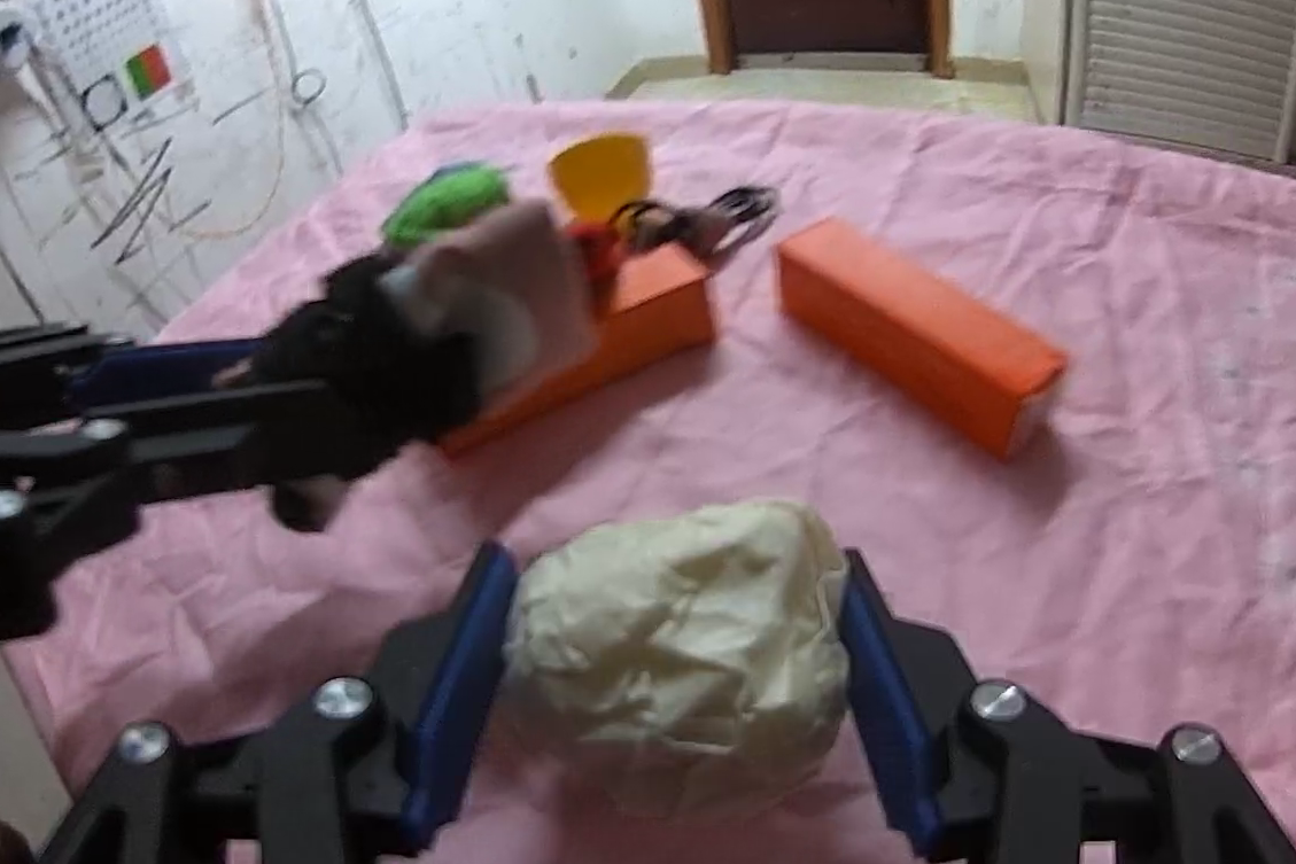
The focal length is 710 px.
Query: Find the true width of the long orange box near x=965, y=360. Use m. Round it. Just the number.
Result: 0.03
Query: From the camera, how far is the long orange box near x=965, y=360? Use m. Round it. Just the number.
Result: 0.16
